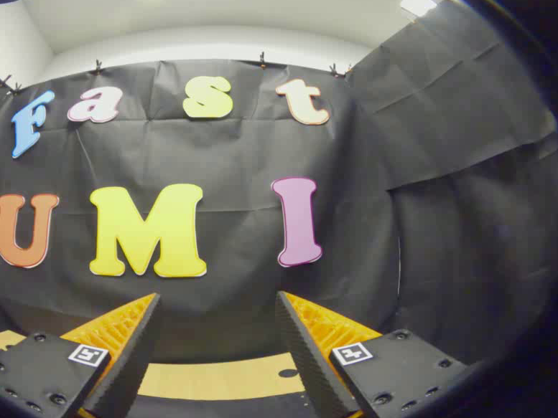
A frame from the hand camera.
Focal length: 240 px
Q1. How far away from the viewer does the surface at <269, 227> sit?
[1] 0.688 m
[2] 0.979 m
A1. 1

Q2. I'm wondering how far the surface at <269, 227> is from the surface at <268, 257>.
[1] 0.038 m
[2] 0.062 m
[3] 0.168 m
[4] 0.102 m
A2. 4

Q3. What's the distance from my viewpoint to the surface at <81, 82>?
[1] 0.511 m
[2] 0.305 m
A3. 1

Q4. At what distance from the camera does the surface at <87, 262> appear?
[1] 0.270 m
[2] 0.159 m
[3] 0.459 m
A4. 3

